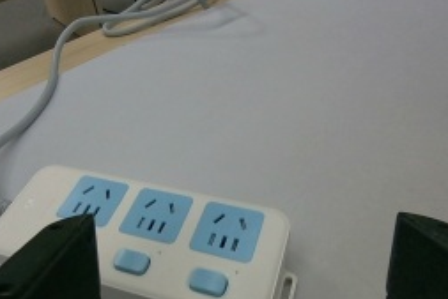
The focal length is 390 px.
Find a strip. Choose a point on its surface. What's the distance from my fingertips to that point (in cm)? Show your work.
Where the fingertips would meet: at (247, 232), depth: about 11.4 cm
Strip: at (144, 248), depth: about 20.7 cm
Forward = object depth - fingertip depth = 20.7 - 11.4 = 9.3 cm
Right of the fingertips: about -4.7 cm
Down from the fingertips: about 1.5 cm
Straight-line distance = sqrt(forward^2 + right^2 + down^2) = sqrt(9.3^2 + (-4.7)^2 + 1.5^2) = 10.5 cm
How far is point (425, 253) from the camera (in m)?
0.085
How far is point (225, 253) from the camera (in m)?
0.202
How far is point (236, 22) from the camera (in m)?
0.432
